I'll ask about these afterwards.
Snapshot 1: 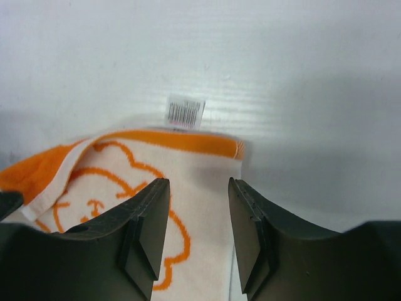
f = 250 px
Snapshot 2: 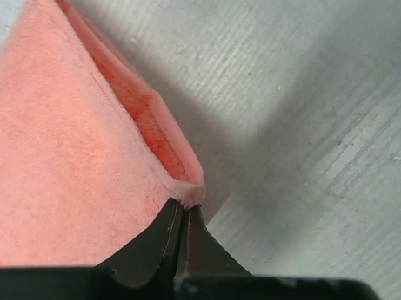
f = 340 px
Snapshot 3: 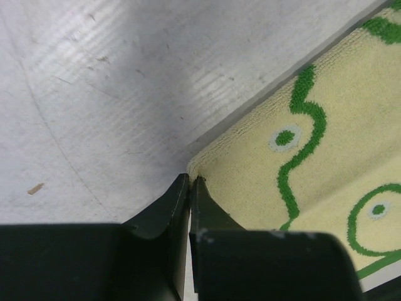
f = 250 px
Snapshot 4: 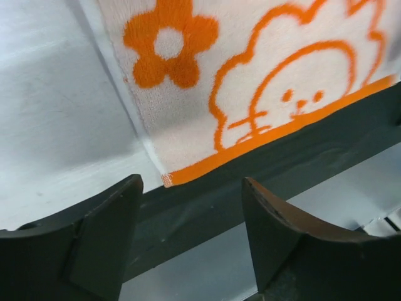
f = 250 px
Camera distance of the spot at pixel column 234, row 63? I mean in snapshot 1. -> 6.8 in
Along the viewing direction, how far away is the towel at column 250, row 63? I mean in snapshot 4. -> 6.3 in
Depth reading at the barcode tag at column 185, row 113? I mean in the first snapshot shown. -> 7.4 in
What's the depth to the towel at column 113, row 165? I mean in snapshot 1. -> 8.5 in
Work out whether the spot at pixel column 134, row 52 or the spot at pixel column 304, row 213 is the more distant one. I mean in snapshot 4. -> the spot at pixel column 134, row 52
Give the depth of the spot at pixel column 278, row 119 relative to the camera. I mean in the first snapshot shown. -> 6.6 in
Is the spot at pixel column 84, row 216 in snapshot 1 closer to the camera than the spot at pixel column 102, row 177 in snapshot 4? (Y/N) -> N
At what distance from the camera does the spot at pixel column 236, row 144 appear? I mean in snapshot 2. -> 6.7 in
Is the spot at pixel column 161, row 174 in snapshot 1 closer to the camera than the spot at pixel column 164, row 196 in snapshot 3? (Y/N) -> N
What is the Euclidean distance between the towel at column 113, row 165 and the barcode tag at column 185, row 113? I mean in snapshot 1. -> 3.2 in
